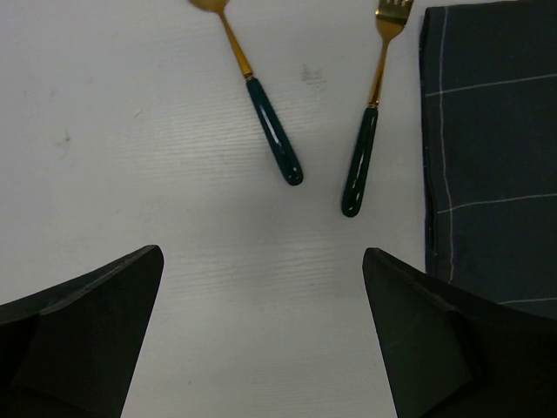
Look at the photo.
Operator: For this image, is pixel (193, 283) less than 500 millimeters away from the camera? Write 1 for yes and 0 for no.
Robot: 1
Operator: If you measured straight from pixel (193, 283) to pixel (42, 89) with a ruler, what would you get? Answer in mm. Tell me briefly.
Robot: The Euclidean distance from pixel (193, 283) to pixel (42, 89) measures 188 millimeters.
Operator: How far away from the viewer does pixel (42, 89) sit? Answer in mm. Tell me briefly.
Robot: Pixel (42, 89) is at a depth of 253 millimeters.
Operator: What's the depth of pixel (486, 170) in this frame? Answer in mm. Tell me briefly.
Robot: The range from the camera to pixel (486, 170) is 259 millimeters.
Operator: For the log: distance between pixel (486, 170) and pixel (196, 291)? Answer in mm. Use a full sentence.
Robot: A string stretched from pixel (486, 170) to pixel (196, 291) would measure 250 millimeters.
Operator: Need depth of pixel (13, 141) from the camera. Answer in mm. Tell me briefly.
Robot: The image puts pixel (13, 141) at a depth of 260 millimeters.
Operator: What's the z-distance of pixel (105, 96) from the camera? Answer in mm. Tell me briefly.
Robot: The depth of pixel (105, 96) is 254 millimeters.
Operator: Estimate how far from the lens pixel (449, 131) is. Answer in mm. Tell me briefly.
Robot: The distance from the camera to pixel (449, 131) is 254 millimeters.
